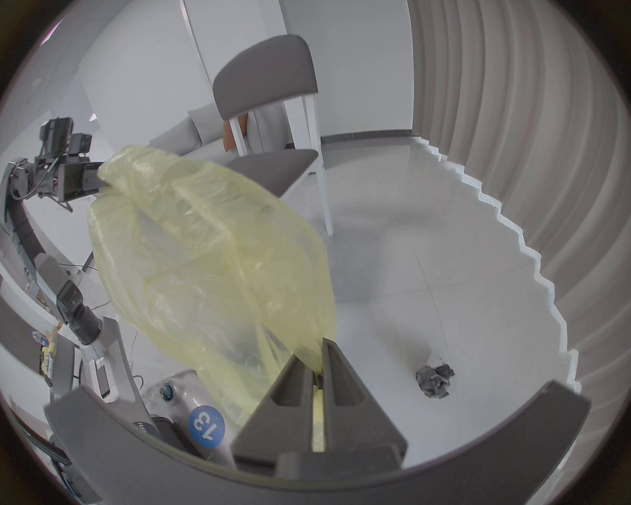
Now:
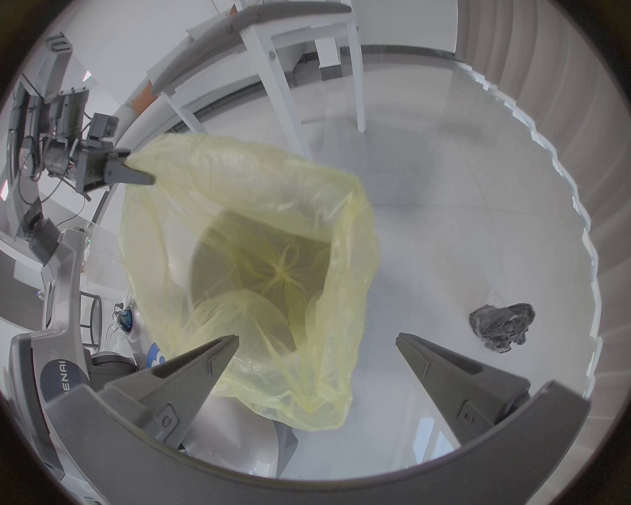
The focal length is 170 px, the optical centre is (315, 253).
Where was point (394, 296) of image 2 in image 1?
[357, 366]
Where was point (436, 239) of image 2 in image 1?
[385, 322]
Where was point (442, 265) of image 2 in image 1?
[391, 340]
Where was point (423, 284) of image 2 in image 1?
[377, 356]
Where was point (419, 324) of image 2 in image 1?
[377, 385]
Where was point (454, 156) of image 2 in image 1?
[402, 247]
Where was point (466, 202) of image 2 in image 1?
[410, 287]
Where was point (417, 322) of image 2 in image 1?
[375, 383]
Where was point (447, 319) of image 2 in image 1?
[398, 378]
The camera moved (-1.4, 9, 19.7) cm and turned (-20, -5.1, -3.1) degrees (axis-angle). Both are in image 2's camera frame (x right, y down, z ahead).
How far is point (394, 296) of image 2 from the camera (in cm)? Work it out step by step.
In image 1: (357, 366)
Lens distortion: too large to triangulate
Estimated depth: about 35.2 cm
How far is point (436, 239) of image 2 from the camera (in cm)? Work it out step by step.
In image 1: (385, 322)
Lens distortion: too large to triangulate
Estimated depth: about 36.3 cm
